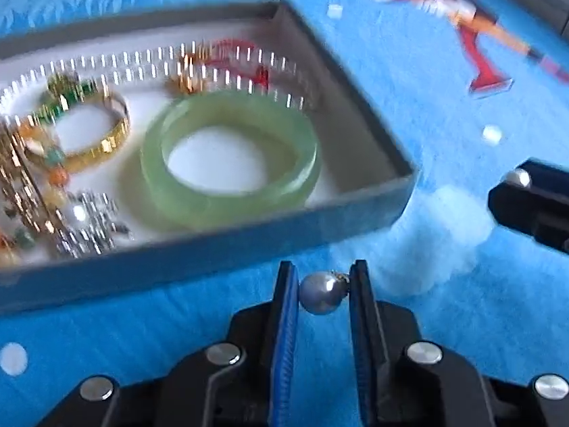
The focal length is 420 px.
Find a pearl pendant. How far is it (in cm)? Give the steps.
Pixel: (316, 291)
Edges: (323, 271), (323, 315)
Apparent span = 315 - 271 = 44 px
Real span ≈ 1.3 cm
Depth = focal length * real span / apparent span = 420 * 1.3 / 44 = 12.4 cm
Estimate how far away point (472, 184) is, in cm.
20.6
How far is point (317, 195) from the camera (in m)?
0.182
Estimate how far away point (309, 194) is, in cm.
16.9
